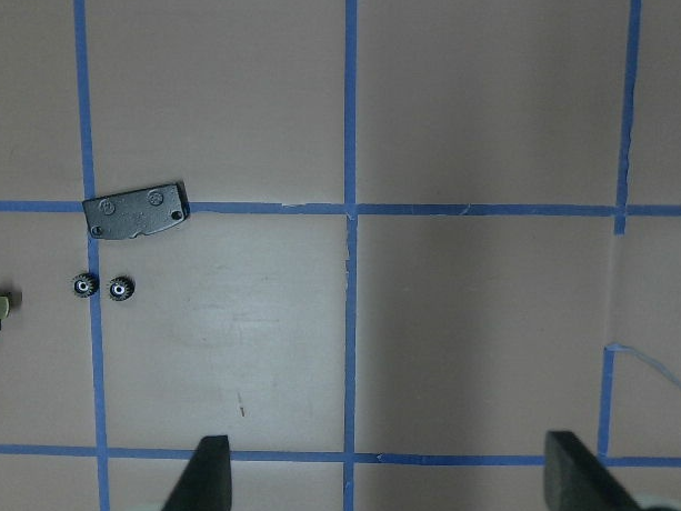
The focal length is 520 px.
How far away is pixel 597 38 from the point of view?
0.445 meters

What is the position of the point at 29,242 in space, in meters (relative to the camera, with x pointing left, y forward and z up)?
(0.290, 0.482, 0.012)

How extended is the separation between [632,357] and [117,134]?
516 millimetres

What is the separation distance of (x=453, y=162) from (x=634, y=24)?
193 millimetres

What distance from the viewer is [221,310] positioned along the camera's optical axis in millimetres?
484

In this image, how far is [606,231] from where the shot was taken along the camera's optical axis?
18.28 inches

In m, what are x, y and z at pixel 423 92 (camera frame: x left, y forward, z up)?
(-0.073, 0.455, 0.144)

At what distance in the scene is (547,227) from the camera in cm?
46.6

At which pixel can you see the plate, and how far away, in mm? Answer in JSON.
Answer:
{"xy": [138, 212], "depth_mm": 465}

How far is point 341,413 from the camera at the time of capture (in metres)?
0.492

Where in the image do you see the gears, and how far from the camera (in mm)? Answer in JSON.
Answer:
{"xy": [84, 284], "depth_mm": 478}

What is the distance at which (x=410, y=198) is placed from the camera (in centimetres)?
46.6

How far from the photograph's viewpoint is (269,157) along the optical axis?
1.528ft

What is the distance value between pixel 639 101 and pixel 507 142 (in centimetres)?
12.0

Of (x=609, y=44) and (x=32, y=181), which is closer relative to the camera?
(x=609, y=44)

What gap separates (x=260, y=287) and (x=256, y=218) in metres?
0.064

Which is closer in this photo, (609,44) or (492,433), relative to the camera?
(609,44)

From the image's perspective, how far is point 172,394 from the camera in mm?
495
